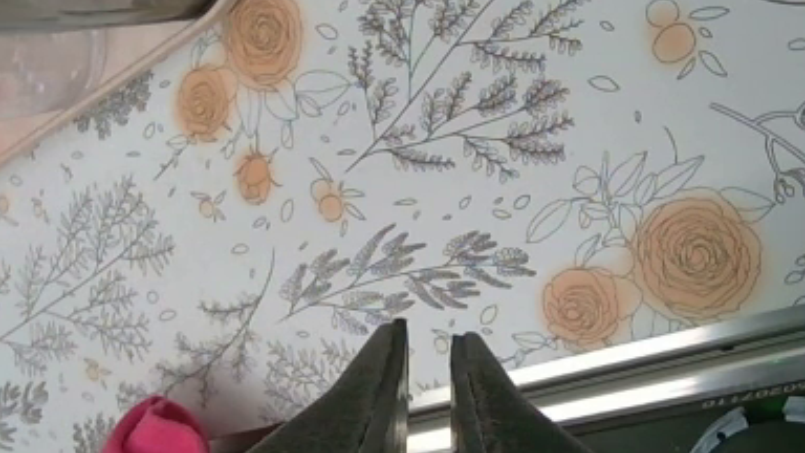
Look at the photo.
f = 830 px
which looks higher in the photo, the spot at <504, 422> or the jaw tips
the jaw tips

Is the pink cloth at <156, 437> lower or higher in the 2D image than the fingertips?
lower

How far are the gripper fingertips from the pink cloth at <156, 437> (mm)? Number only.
221

